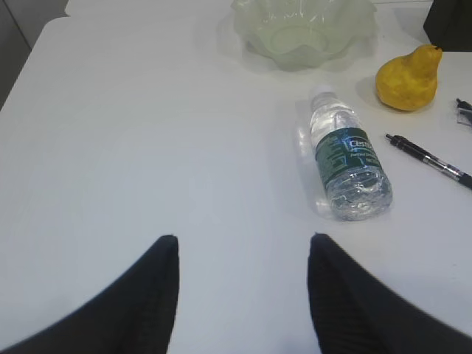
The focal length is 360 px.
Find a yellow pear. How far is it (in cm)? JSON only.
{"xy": [407, 80], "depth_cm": 44.6}
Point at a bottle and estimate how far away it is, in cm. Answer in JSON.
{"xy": [356, 184], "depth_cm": 34.9}
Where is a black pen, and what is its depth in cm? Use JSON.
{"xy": [414, 150], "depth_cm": 43.2}
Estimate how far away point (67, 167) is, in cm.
43.5
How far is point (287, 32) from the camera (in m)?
0.605
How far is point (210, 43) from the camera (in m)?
0.591
